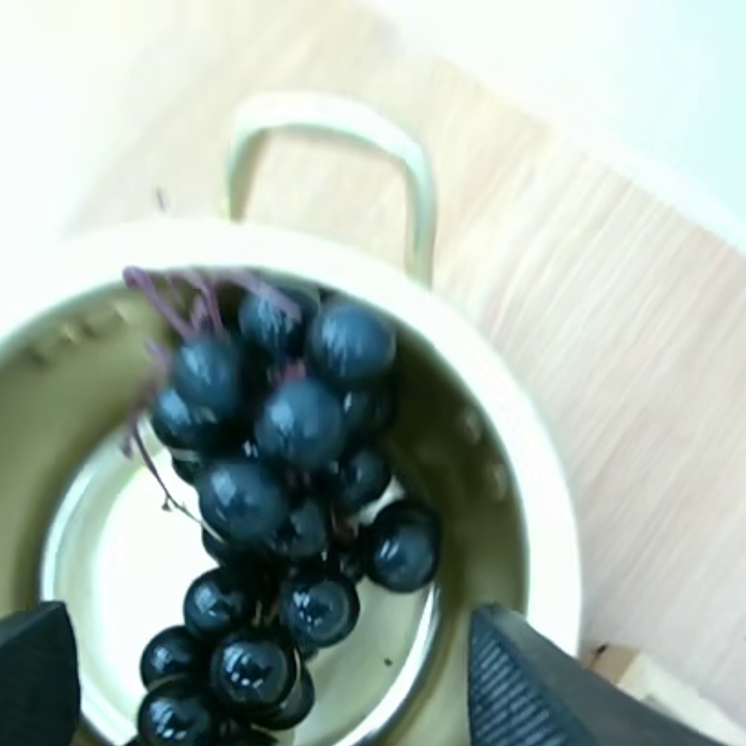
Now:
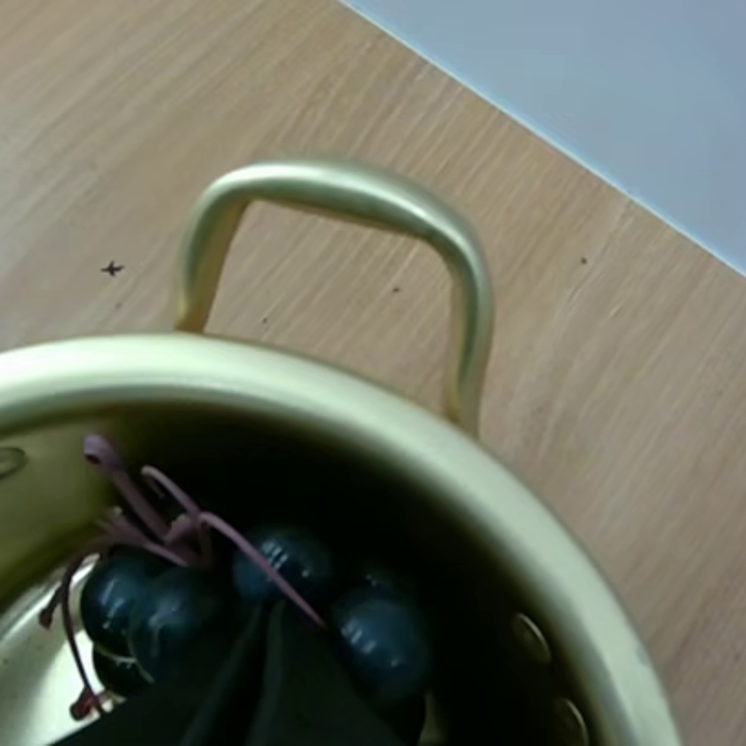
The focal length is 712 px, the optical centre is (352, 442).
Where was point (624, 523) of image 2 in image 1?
[560, 381]
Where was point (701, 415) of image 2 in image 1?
[621, 300]
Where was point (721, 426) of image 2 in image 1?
[637, 308]
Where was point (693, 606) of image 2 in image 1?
[613, 440]
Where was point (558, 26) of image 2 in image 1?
out of view
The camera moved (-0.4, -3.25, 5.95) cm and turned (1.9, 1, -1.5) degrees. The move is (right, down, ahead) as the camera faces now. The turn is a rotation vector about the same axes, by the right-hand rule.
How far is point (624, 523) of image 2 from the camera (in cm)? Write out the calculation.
Same point in image 1: (560, 381)
Lens distortion: small
Corrected for the turn = (560, 381) rotated by (-1.9, -1, 1.5) degrees = (547, 410)
Shift in y = 410 - 523 = -113 px
Pixels from centre = 410 - 442 = -32 px
Depth = (focal length · move down - pixels from centre · move ahead) / shift = (712 · (-3.25) - (-32) · 5.95) / (-113) = (-2314 - (-190.4)) / (-113) = -2123.6 / (-113) = 18.8 cm
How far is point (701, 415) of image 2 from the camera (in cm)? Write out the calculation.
Same point in image 1: (621, 300)
Lens distortion: small
Corrected for the turn = (621, 300) rotated by (-1.9, -1, 1.5) degrees = (609, 332)
Shift in x = 609 - 701 = -92 px
Pixels from centre = 609 - 352 = 257 px
Depth = (focal length · move right - pixels from centre · move ahead) / shift = (712 · (-0.4) - 257 · 5.95) / (-92) = (-284.8 - 1529.15) / (-92) = -1813.95 / (-92) = 19.7 cm
